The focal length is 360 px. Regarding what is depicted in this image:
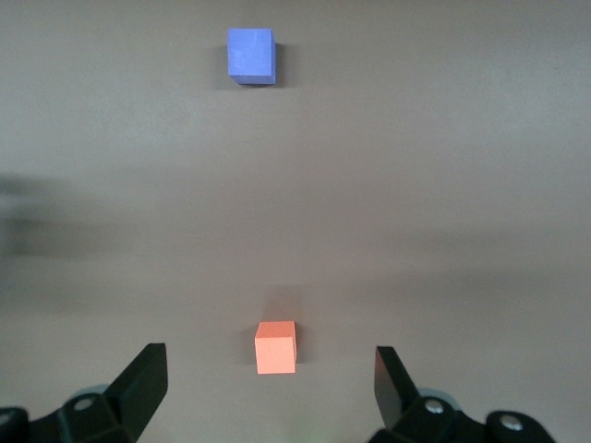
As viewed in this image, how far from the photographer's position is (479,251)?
0.585 m

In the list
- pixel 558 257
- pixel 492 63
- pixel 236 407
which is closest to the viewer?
pixel 492 63

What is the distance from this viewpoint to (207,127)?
1.847 ft

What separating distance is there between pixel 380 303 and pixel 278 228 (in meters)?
0.216

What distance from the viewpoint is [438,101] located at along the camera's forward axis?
54.4cm

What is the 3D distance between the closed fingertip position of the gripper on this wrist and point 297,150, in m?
0.437

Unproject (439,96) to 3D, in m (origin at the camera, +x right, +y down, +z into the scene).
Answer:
(0.216, -0.194, 0.543)

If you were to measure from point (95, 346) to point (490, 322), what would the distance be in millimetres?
697

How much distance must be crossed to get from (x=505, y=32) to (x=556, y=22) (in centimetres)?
7.2

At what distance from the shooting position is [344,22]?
0.528 meters

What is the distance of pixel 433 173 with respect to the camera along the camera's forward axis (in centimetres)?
56.5

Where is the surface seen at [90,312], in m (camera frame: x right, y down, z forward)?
(-0.366, 0.158, 0.626)

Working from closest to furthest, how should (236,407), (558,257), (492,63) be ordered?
1. (492,63)
2. (558,257)
3. (236,407)

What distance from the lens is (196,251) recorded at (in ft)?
1.970

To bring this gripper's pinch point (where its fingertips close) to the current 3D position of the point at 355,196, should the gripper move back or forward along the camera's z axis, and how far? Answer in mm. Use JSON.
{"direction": "forward", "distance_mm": 412}

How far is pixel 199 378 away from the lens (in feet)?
2.114

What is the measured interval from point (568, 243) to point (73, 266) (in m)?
0.831

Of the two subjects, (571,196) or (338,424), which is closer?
(571,196)

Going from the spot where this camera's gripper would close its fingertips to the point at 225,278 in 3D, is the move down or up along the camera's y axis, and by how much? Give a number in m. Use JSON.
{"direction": "down", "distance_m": 0.034}

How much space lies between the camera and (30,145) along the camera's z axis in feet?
1.888

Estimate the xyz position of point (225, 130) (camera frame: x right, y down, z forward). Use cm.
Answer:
(-11.4, -14.6, 56.3)

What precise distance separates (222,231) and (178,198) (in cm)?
8.8

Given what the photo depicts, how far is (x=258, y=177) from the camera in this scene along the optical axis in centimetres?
57.5

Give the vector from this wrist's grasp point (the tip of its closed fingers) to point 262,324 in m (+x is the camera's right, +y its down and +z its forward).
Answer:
(-0.050, 0.115, 0.451)

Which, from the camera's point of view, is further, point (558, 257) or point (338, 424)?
point (338, 424)

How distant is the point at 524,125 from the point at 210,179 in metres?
0.500

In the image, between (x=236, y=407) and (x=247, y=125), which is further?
(x=236, y=407)
